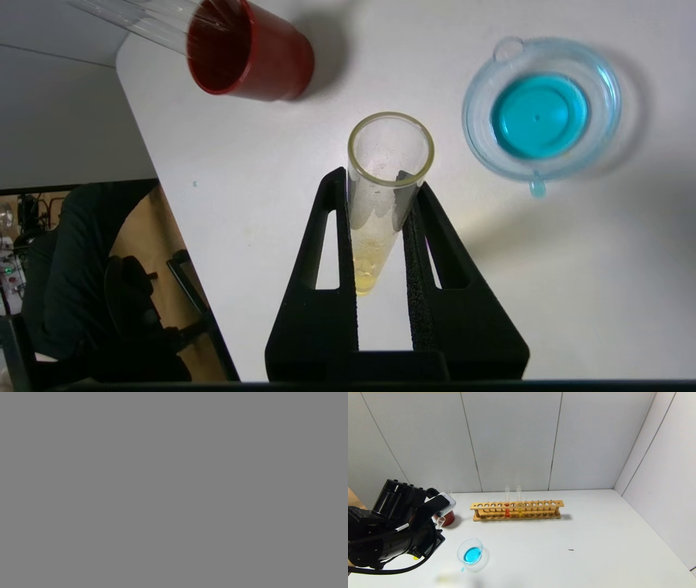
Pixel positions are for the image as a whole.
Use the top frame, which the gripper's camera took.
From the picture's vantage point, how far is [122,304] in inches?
39.34

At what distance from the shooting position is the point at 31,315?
102.7cm

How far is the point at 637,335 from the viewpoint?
0.24 metres

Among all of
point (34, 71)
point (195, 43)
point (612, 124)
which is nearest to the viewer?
point (612, 124)

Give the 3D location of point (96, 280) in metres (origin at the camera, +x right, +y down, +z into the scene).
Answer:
(-0.701, 0.247, 0.980)

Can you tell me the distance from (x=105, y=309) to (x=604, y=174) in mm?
1167

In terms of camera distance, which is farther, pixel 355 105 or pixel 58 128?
pixel 58 128

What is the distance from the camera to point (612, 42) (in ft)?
0.76

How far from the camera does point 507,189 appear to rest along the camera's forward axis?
27.1 centimetres

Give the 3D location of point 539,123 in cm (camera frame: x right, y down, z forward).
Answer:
(14.3, -5.1, 25.6)

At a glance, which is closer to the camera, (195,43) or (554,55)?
(554,55)

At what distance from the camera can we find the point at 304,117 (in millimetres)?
360

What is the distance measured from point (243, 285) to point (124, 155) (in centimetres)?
58.1

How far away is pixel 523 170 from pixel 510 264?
0.241ft

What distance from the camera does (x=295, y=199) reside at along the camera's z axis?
376mm

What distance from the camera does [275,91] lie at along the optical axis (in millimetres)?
320

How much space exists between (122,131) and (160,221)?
1.15 m

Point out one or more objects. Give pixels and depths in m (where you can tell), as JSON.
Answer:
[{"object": "dark red cup", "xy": [261, 49], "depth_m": 0.272}, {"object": "empty clear tube", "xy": [141, 21]}, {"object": "container", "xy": [606, 93], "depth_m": 0.234}]
